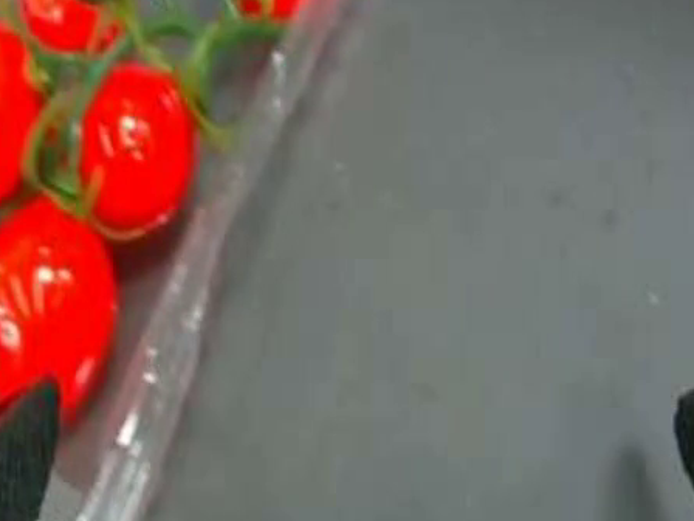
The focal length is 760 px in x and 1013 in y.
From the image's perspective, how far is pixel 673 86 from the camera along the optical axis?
17.7 cm

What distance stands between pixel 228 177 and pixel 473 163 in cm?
5.7

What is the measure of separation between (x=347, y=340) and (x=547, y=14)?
8.4 centimetres

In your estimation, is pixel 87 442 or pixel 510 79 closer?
pixel 87 442

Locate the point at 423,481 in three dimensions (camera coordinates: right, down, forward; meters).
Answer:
(0.014, 0.031, 0.140)

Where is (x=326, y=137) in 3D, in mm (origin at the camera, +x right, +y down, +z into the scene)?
(-5, -22, 185)

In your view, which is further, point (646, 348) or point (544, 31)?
point (544, 31)

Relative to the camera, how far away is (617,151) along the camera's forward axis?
0.170 meters

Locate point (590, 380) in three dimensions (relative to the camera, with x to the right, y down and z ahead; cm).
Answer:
(4.6, 1.7, 14.5)

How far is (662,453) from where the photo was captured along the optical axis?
5.38 inches

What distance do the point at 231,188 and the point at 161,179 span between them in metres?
0.030

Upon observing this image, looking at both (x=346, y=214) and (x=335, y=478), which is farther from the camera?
(x=346, y=214)

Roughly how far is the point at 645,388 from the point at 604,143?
0.047 metres

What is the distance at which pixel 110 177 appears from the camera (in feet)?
0.486

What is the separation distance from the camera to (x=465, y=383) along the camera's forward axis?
0.148 m

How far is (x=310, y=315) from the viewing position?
0.161 meters

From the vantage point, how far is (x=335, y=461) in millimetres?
145

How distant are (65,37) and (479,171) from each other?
0.300 feet

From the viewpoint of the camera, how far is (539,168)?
6.72 inches

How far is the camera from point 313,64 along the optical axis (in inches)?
7.77
